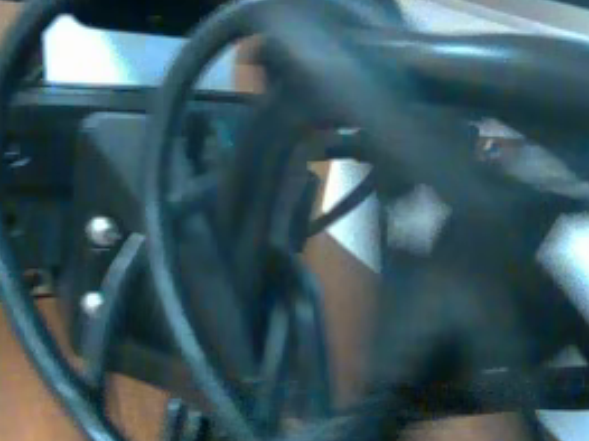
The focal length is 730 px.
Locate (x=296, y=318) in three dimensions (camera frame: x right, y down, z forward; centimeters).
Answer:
(0.0, 2.0, 14.4)

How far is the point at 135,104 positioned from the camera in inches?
6.96

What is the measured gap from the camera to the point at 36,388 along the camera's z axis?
2.210ft

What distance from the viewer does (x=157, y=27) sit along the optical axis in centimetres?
18.1

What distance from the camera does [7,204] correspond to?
184mm

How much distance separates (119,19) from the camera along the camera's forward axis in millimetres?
176

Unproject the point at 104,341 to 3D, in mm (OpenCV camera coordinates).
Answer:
(-47, 30, 174)

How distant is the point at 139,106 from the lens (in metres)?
0.177

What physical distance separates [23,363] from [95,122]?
0.602 metres

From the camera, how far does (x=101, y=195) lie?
0.170m

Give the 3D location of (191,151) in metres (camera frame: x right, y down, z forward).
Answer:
(-0.025, -0.016, 0.171)

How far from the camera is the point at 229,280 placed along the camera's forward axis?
144 mm

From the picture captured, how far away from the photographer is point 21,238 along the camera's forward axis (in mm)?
188
